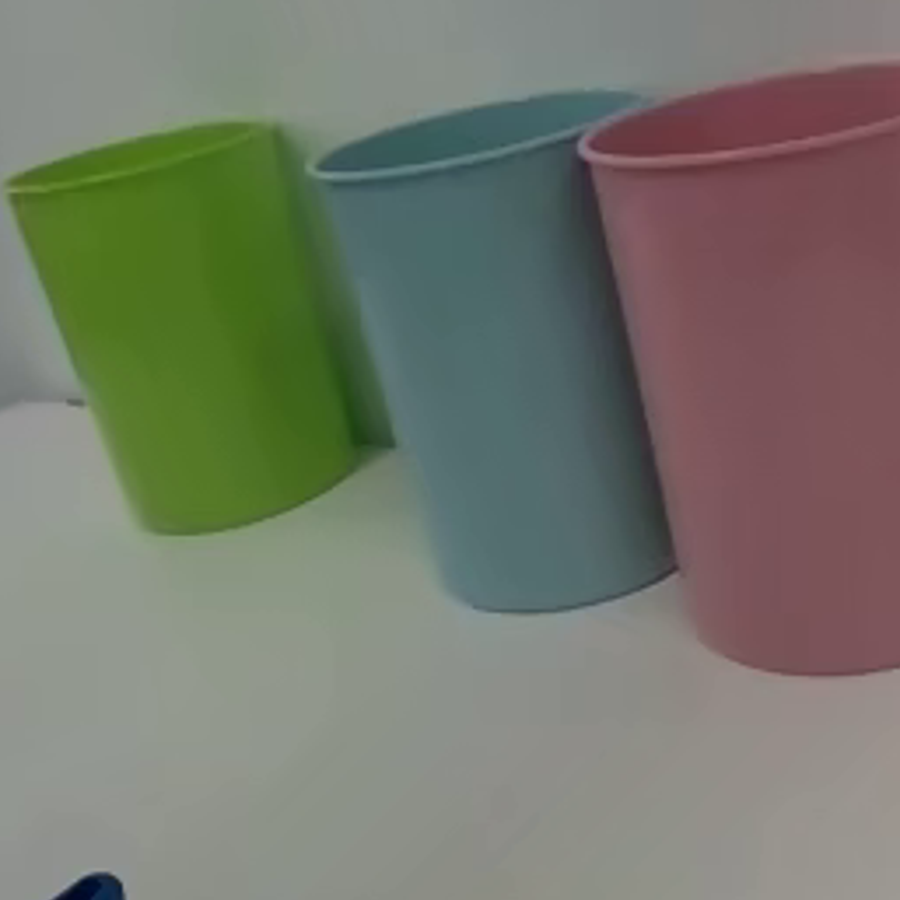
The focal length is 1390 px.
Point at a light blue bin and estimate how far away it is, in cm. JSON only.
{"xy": [485, 295], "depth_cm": 57.2}
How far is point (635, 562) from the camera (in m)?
0.66
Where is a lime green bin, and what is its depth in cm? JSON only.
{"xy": [194, 309], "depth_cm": 76.3}
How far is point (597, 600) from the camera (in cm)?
65.6
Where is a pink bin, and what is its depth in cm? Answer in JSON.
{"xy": [814, 334], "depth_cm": 48.5}
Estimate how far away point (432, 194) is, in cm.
55.1
